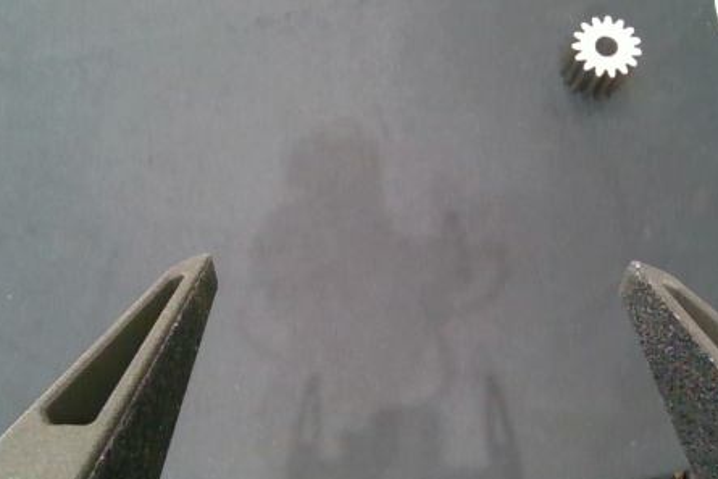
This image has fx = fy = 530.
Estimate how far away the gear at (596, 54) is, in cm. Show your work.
Real size ≈ 3.7 cm
Edges: (573, 44), (628, 68)
Size in the image = sqrt((628 - 573)^2 + (68 - 44)^2) = 60 px
Distance from the camera = focal length * real size / size in the image = 530 * 3.7 / 60 = 32.7 cm
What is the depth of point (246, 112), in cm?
35.5
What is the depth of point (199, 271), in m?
0.114
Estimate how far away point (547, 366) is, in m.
0.319
